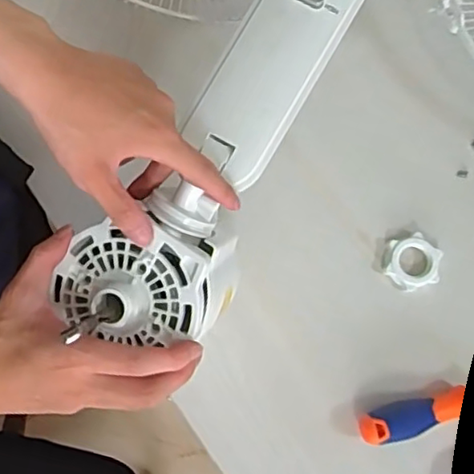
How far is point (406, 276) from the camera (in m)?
0.589
